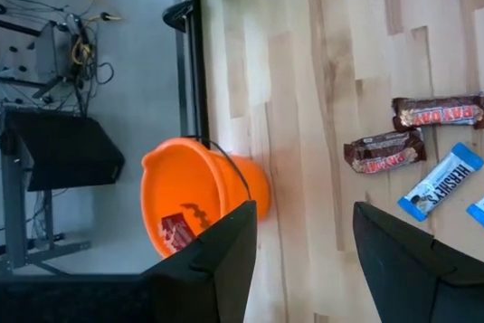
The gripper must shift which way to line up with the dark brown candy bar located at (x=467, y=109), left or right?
Right
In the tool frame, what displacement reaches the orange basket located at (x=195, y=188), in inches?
Left 5.8 inches / down 5.7 inches / forward 13.1 inches
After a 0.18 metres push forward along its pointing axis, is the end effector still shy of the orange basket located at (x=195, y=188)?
Yes
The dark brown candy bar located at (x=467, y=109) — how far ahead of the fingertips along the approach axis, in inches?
~7.8 inches
